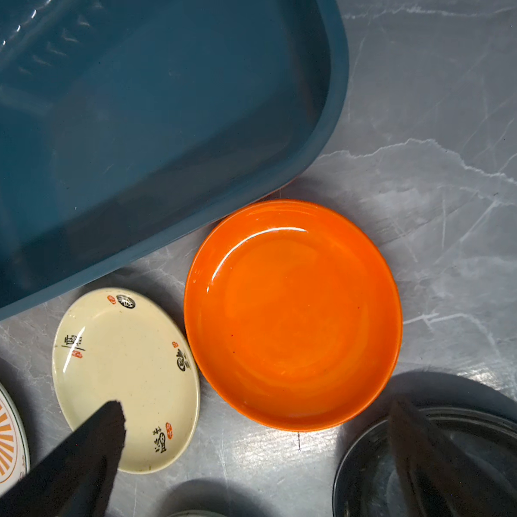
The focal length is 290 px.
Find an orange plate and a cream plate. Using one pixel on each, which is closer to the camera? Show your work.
Orange plate: pixel (292, 313), depth: about 21.4 cm
Cream plate: pixel (124, 380), depth: about 26.8 cm
Depths: 21.4 < 26.8
Closer to the camera: orange plate
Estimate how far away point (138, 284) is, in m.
0.256
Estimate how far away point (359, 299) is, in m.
0.194
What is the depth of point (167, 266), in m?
0.246
